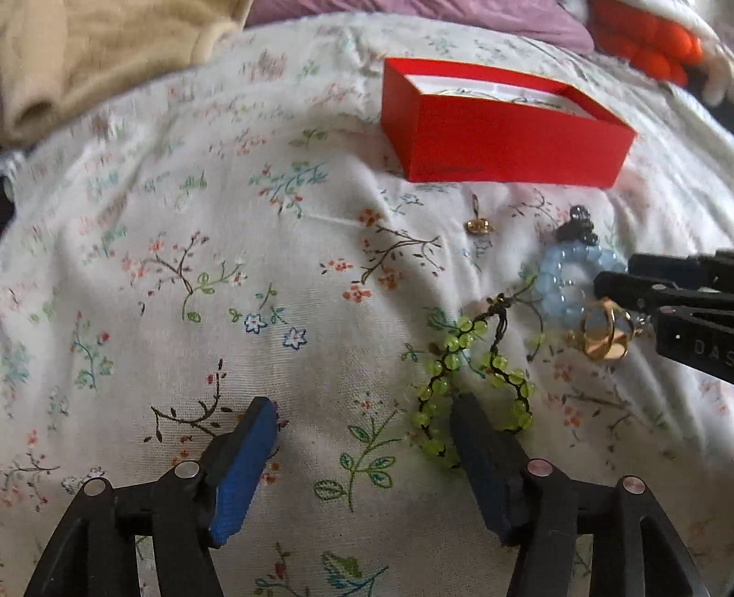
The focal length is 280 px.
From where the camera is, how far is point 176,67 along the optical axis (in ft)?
0.981

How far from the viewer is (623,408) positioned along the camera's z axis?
0.110 metres

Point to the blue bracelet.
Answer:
(559,285)

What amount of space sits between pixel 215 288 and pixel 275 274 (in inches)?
1.13

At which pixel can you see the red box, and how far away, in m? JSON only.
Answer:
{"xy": [504, 137], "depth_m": 0.173}

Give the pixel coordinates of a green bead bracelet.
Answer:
[472,367]

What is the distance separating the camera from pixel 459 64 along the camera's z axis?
8.16 inches

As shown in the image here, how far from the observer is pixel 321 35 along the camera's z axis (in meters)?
0.330

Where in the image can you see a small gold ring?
(479, 225)

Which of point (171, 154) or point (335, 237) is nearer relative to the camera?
point (335, 237)

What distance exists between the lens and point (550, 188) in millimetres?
197

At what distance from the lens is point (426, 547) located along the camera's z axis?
0.275 feet

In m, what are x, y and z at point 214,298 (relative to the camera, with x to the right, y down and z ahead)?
(-0.067, -0.005, 0.137)

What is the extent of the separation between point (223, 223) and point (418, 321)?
0.376ft

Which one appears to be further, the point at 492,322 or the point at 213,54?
the point at 213,54

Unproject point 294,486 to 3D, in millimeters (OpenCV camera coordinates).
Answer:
(-24, 57, 96)

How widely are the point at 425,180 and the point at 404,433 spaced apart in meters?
0.150

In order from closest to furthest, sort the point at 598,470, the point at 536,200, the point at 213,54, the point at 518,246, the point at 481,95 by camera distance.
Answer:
the point at 598,470, the point at 518,246, the point at 536,200, the point at 481,95, the point at 213,54

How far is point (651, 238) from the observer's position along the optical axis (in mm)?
176

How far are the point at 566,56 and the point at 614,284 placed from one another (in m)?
0.539

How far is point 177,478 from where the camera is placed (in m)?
0.068
